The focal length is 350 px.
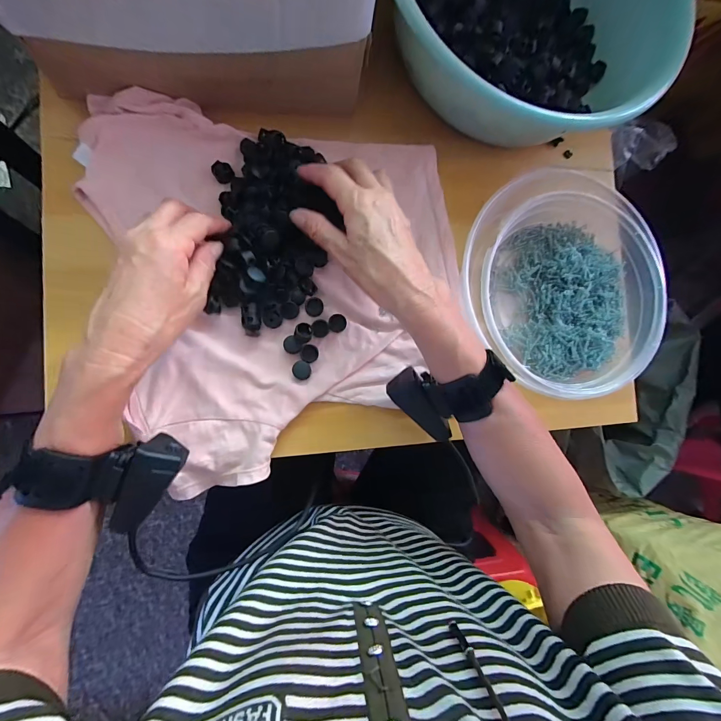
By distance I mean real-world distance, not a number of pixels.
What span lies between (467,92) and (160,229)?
0.28 metres

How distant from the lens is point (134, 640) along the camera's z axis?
2.494ft

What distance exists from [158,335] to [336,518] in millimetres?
245

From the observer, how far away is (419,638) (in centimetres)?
22.1

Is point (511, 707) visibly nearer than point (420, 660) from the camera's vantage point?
Yes

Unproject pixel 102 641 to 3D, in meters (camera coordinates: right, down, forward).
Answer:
(-0.552, 0.603, 0.745)

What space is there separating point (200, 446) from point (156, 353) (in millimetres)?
113

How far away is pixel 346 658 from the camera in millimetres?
207

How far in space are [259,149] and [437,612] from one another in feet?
1.33

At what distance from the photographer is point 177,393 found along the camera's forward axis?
310mm

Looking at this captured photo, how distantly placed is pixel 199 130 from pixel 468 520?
0.53 metres

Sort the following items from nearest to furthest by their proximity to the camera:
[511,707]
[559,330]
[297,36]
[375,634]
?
[511,707], [375,634], [297,36], [559,330]

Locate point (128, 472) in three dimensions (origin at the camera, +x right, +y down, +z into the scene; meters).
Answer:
(-0.164, 0.079, 0.246)

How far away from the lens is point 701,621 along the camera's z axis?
46.9 centimetres

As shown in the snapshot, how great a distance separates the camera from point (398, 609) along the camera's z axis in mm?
253

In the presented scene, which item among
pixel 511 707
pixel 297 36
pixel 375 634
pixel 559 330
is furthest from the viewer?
pixel 559 330

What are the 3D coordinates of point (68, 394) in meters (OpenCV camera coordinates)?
(-0.184, 0.021, 0.220)

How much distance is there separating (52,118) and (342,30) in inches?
10.42

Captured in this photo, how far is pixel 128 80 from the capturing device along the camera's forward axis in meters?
0.29

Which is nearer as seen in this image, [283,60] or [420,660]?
[420,660]

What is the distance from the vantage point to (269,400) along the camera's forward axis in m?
0.32

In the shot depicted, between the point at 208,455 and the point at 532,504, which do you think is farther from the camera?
the point at 208,455

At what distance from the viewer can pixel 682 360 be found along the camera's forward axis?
63.8cm
